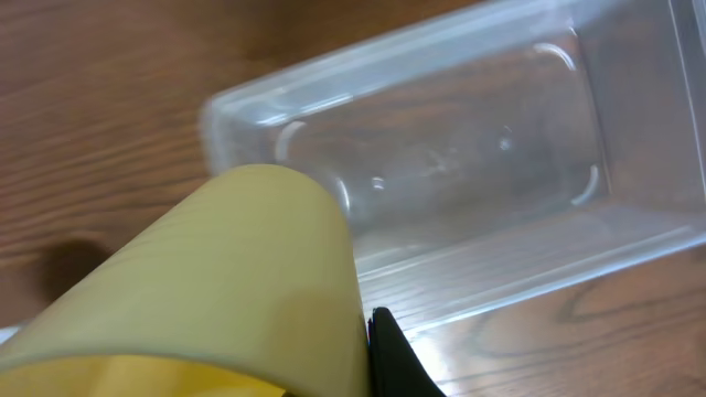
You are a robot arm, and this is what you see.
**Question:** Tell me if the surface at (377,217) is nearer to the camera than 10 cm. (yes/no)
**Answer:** no

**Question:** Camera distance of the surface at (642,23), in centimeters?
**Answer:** Around 27.0 cm.

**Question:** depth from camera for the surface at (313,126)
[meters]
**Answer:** The surface at (313,126) sits about 0.314 m away.

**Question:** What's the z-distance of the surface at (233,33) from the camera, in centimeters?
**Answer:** 30.3 cm, roughly.

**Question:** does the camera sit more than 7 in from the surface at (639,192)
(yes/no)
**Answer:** yes

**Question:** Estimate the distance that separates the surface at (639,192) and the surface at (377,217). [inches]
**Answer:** About 9.6 in, straight-line.

